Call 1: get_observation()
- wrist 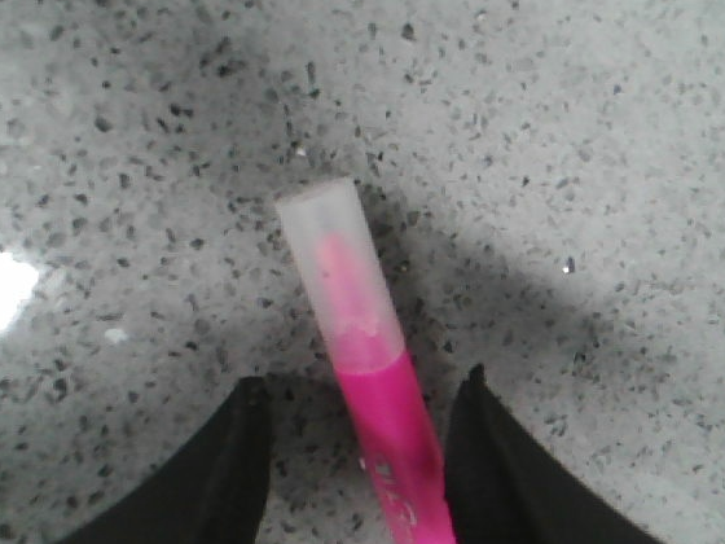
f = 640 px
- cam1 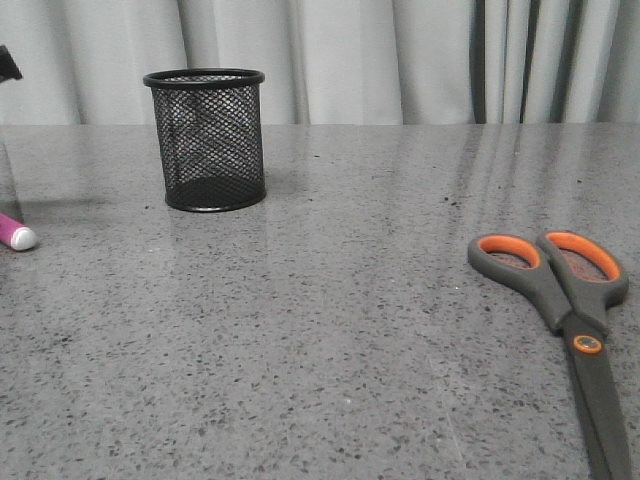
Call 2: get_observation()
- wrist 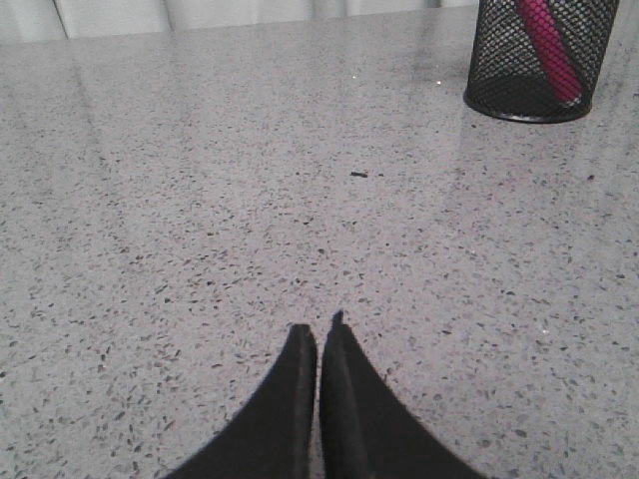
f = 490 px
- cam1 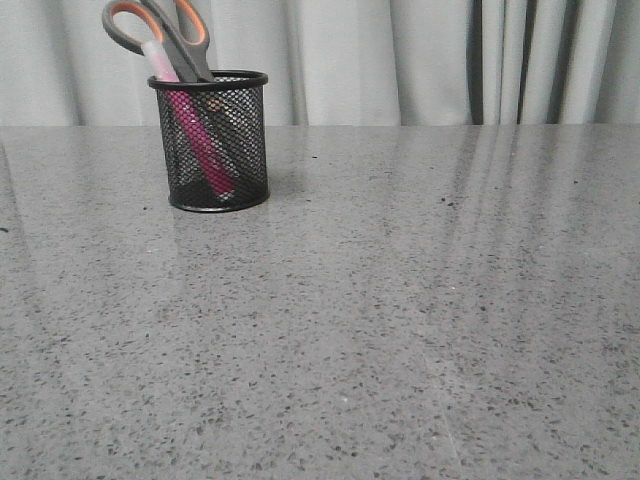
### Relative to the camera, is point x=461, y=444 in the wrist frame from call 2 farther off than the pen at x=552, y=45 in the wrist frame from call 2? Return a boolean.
False

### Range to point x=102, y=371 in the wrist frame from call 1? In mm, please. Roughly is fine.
119 mm

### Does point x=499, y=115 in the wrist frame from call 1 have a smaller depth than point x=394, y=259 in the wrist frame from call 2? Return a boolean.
True

